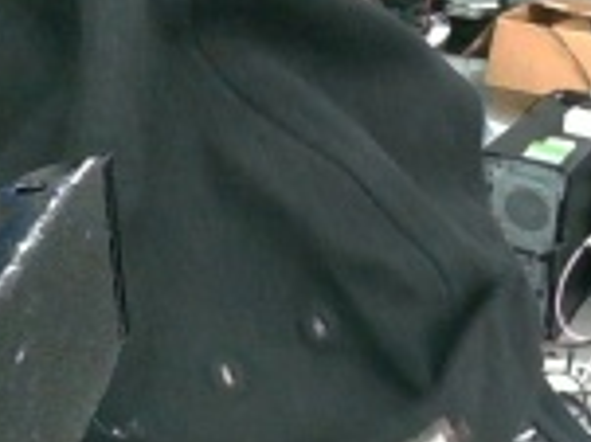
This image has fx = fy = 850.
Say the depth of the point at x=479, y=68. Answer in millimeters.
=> Estimated at 2963 millimeters.
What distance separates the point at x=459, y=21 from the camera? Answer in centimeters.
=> The point at x=459, y=21 sits about 301.2 centimeters away.
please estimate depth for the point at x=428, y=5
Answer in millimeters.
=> Maybe 3054 millimeters.
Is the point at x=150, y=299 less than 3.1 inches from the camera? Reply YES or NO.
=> NO
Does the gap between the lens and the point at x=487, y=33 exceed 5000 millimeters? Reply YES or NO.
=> NO
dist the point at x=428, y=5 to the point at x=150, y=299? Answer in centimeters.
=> approx 304.0 centimeters
